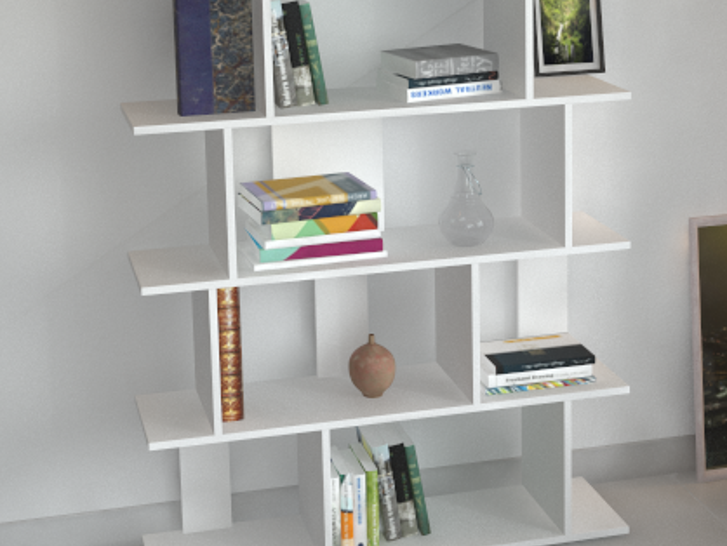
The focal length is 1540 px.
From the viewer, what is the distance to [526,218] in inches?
152

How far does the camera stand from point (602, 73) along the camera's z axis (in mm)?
3849

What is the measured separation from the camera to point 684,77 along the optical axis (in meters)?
3.91

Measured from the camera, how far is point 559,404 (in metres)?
3.75

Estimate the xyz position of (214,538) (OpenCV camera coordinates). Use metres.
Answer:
(-0.36, 0.64, 3.85)

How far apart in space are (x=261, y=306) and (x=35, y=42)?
0.85 meters

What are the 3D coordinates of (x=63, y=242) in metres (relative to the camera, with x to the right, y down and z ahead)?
(-0.70, -0.07, 3.63)

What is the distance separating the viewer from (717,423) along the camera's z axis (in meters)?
4.14

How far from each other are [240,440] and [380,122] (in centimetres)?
86

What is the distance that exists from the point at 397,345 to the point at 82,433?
799mm

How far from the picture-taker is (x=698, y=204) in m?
4.02

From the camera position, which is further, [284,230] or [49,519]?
[49,519]

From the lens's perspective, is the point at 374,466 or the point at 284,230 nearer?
the point at 284,230

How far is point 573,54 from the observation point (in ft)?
12.4

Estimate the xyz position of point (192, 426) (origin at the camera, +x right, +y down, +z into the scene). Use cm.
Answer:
(-39, 34, 357)

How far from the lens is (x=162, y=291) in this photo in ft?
11.2

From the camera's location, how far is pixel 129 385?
3.77 m

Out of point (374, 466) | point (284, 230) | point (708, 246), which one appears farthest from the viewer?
point (708, 246)

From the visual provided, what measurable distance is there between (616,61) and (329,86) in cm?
75

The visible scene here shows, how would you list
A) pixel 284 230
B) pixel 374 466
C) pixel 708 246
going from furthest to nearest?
pixel 708 246 → pixel 374 466 → pixel 284 230

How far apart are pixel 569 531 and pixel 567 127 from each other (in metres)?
0.99

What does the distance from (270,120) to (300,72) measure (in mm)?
158

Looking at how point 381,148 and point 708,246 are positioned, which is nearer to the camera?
point 381,148
